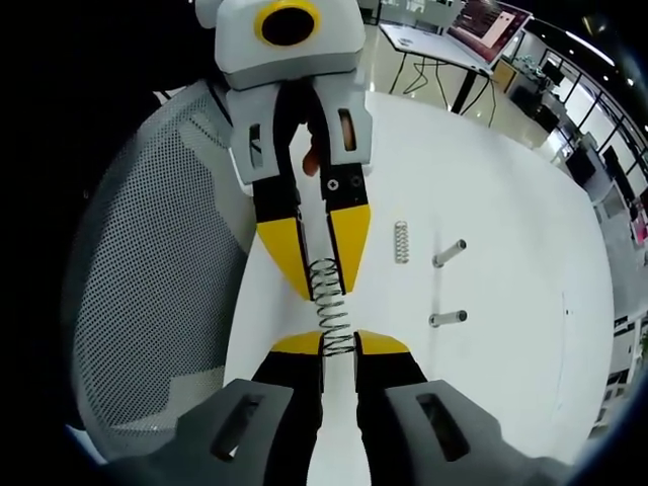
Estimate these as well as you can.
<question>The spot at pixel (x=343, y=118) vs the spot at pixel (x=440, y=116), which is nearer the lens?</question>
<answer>spot at pixel (x=343, y=118)</answer>
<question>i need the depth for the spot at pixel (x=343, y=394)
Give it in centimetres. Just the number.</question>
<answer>17.9</answer>
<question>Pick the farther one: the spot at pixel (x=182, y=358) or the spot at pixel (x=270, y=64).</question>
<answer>spot at pixel (x=182, y=358)</answer>
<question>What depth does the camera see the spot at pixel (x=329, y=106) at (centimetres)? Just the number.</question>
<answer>9.8</answer>
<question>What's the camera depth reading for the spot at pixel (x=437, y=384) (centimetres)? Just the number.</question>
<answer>5.3</answer>
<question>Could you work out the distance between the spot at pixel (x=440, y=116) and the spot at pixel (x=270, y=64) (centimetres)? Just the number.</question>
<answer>47.4</answer>
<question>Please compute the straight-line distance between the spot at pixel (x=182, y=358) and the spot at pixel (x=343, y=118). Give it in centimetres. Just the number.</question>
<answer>26.3</answer>
